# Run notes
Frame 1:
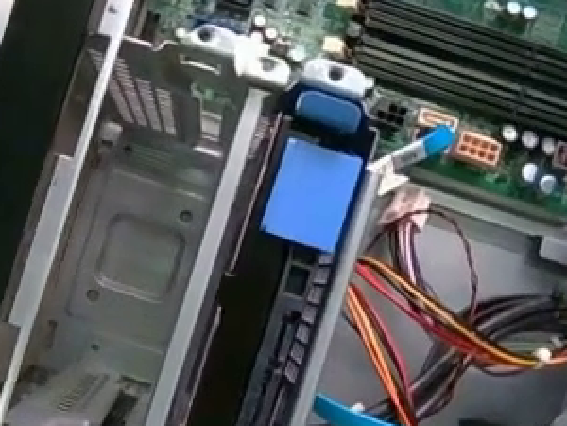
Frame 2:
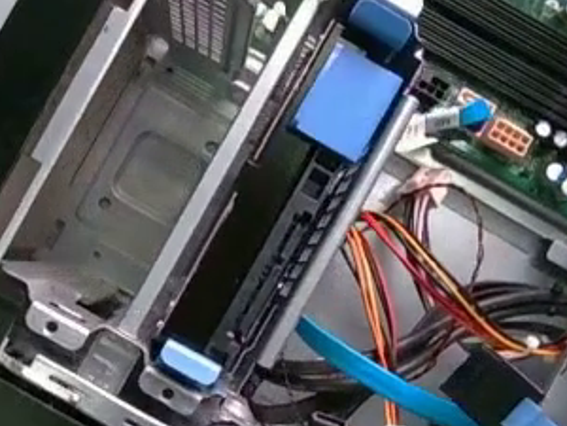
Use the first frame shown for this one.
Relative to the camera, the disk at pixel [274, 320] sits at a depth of 20.3 cm.
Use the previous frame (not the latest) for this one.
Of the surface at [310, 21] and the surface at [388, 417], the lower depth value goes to the surface at [388, 417].
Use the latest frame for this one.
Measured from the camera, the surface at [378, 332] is 28.6 cm away.
